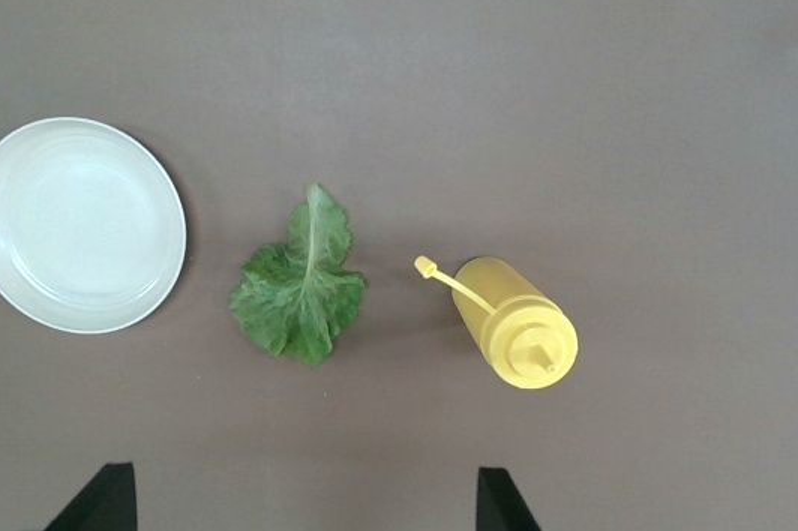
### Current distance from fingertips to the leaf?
Approx. 38.4 cm.

